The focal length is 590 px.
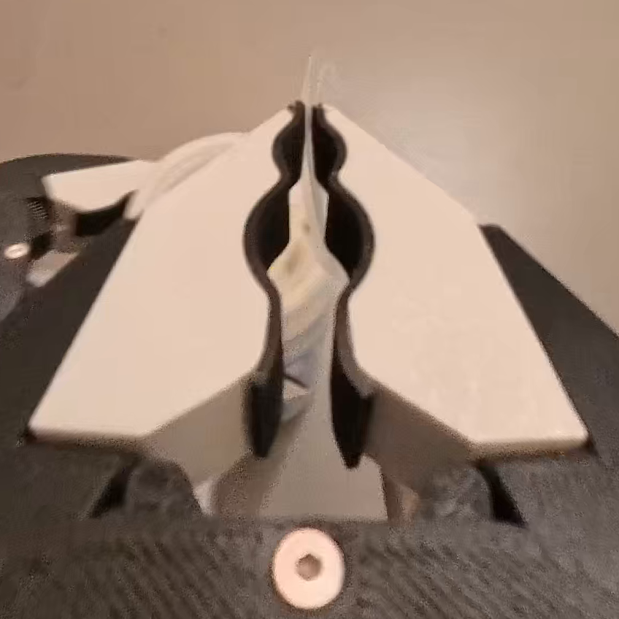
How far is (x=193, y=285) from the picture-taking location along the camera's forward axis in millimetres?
84

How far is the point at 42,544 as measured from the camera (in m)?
0.06

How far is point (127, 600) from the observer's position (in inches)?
2.18

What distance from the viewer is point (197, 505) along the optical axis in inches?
2.56

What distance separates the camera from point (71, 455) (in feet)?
0.22

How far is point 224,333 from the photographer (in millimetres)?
79

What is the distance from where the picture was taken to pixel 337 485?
0.40 m

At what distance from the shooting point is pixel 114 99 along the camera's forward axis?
479 mm

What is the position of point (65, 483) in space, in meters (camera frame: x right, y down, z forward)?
(-0.025, 0.016, 0.066)

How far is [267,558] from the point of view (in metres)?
0.06
